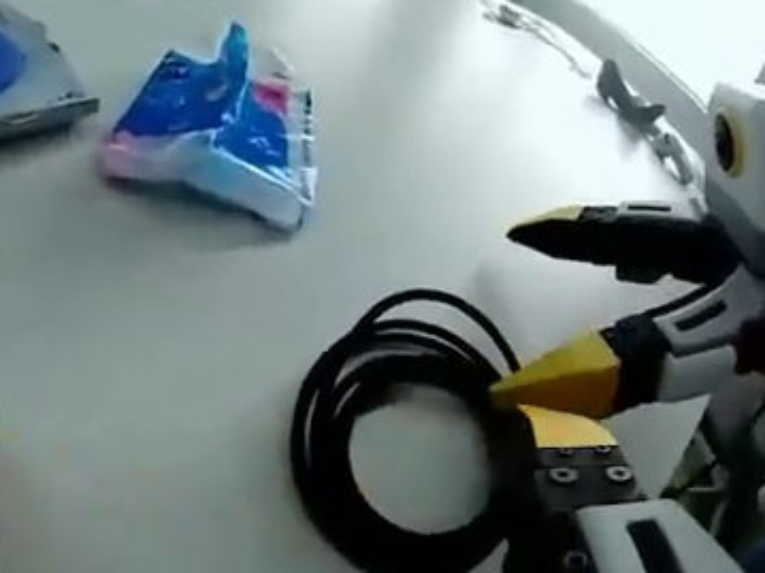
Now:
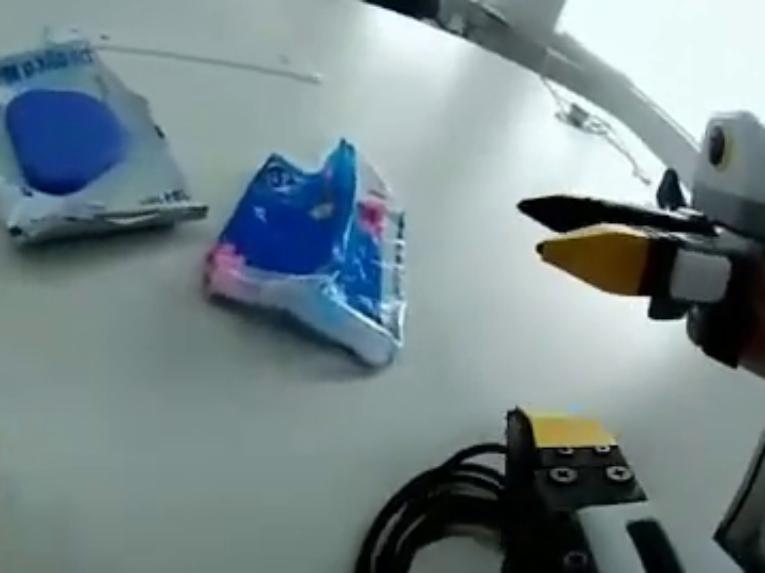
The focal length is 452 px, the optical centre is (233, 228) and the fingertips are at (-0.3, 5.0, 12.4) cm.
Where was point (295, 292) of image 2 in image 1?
[187, 160]
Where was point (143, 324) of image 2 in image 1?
[44, 214]
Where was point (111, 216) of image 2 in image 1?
[5, 117]
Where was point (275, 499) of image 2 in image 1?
[189, 368]
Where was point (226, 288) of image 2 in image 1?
[121, 168]
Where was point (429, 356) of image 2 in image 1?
[343, 217]
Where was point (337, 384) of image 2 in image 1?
[249, 251]
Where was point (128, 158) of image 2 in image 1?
[26, 74]
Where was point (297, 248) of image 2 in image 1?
[189, 122]
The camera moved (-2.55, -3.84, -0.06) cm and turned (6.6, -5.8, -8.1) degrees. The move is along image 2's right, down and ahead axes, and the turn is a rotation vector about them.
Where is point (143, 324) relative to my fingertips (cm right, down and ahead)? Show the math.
In image 1: (44, 214)
Lens distortion: too large to triangulate
Depth ≈ 20.1 cm
Right of the camera ≈ -4.1 cm
Down from the camera ≈ 4.4 cm
Offset = (right, down, depth) - fingertips = (-4.1, 4.4, 20.1) - (-0.3, 5.0, 12.4) = (-3.8, -0.6, 7.7) cm
If I closed now, would that point be between the fingertips? no
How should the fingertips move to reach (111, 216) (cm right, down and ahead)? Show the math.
In image 1: (5, 117)
Lens distortion: too large to triangulate
Depth ≈ 22.0 cm
Right of the camera ≈ -6.1 cm
Down from the camera ≈ -0.6 cm
Offset = (right, down, depth) - fingertips = (-6.1, -0.6, 22.0) - (-0.3, 5.0, 12.4) = (-5.8, -5.6, 9.6) cm
If I closed now, would that point be between the fingertips? no
